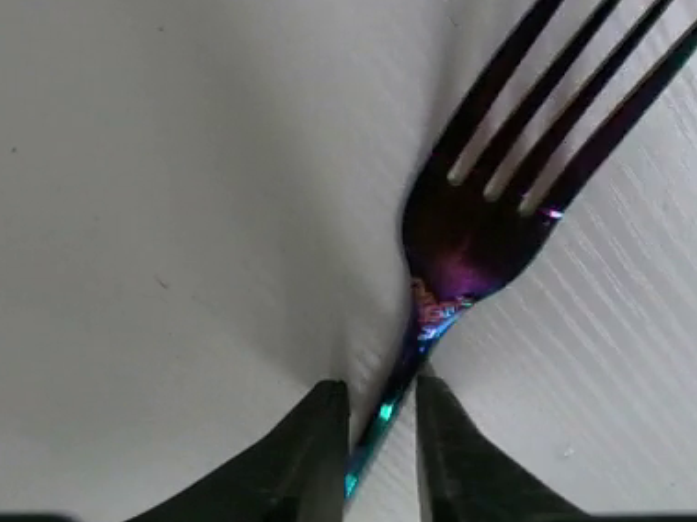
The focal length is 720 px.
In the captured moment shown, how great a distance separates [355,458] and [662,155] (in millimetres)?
84

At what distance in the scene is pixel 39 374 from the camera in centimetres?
14.9

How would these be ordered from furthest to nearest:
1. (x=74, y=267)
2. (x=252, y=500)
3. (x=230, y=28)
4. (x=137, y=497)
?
(x=137, y=497) → (x=74, y=267) → (x=230, y=28) → (x=252, y=500)

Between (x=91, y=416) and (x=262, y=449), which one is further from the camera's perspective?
(x=91, y=416)

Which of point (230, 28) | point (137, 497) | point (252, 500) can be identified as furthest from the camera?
point (137, 497)

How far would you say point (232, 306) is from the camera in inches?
5.41

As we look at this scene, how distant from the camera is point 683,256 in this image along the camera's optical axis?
12.3cm

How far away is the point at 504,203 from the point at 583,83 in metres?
0.023

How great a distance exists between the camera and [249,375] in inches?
5.65

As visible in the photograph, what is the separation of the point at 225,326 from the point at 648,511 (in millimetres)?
98

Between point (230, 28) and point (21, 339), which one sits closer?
point (230, 28)

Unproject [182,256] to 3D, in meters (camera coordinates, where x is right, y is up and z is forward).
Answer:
(-0.030, 0.001, 0.134)

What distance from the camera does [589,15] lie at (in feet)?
0.356

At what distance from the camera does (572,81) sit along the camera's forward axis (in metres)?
0.113

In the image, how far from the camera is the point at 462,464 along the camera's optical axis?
0.092m

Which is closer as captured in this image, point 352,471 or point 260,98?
point 260,98

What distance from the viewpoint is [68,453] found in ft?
0.516

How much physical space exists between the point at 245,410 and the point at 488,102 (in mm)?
78

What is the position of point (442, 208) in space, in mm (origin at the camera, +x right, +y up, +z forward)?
(16, 9, 122)

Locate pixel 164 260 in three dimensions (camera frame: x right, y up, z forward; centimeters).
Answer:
(-3.3, 0.0, 13.5)

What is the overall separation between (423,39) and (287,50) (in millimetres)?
21

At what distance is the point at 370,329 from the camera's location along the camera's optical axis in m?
0.136

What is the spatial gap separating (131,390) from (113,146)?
0.166ft
